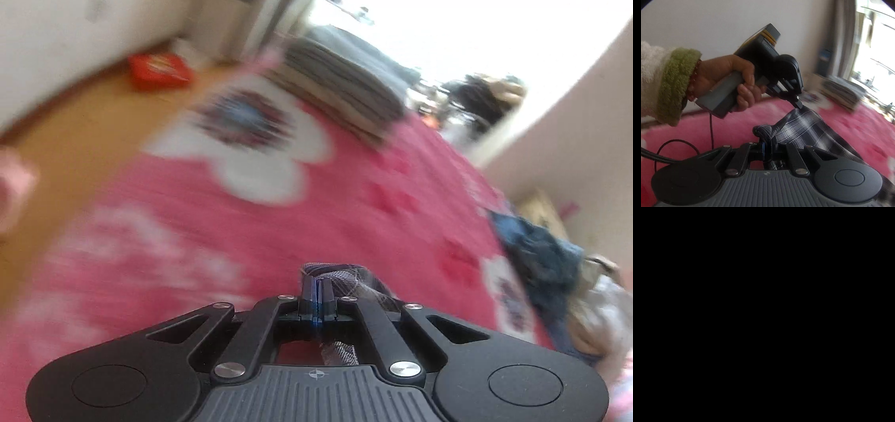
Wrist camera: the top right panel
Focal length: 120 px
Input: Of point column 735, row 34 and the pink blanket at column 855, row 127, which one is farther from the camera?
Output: It's point column 735, row 34.
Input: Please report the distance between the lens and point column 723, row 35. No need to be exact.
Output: I'd say 74 centimeters.
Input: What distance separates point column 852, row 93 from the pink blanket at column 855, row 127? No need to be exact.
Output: Roughly 16 centimeters in a straight line.
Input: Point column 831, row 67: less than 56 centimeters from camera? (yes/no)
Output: no
